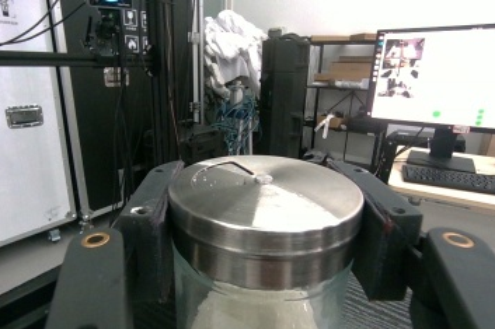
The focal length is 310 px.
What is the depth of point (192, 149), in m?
1.834
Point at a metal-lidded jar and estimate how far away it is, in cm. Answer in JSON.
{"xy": [265, 210], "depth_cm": 7.2}
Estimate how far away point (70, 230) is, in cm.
184.3
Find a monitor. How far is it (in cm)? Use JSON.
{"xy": [446, 80], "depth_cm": 108.9}
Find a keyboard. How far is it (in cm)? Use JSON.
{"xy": [490, 185], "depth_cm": 96.5}
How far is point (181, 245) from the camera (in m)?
0.076
